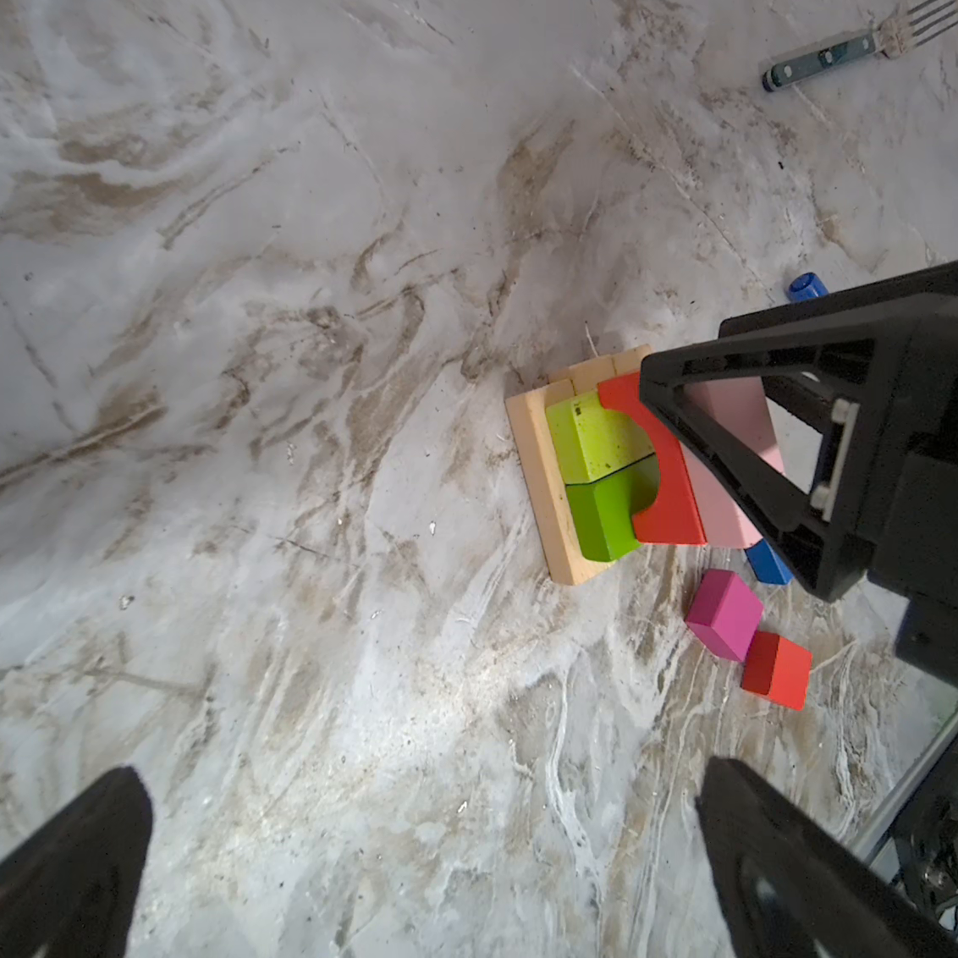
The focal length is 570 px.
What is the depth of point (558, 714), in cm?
24.1
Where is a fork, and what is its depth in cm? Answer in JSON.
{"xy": [925, 21], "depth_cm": 39.6}
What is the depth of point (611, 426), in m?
0.216
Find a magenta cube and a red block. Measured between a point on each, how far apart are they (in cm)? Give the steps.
Magenta cube: at (728, 610), depth ~ 27.3 cm
Red block: at (779, 663), depth ~ 28.9 cm
Offset in the image plane ~ 4.5 cm
Depth offset = 28.9 - 27.3 = 1.6 cm
Straight-line distance = sqrt(offset in the image plane**2 + depth offset**2) = sqrt(4.5**2 + 1.6**2) = 4.8 cm
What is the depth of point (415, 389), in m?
0.216
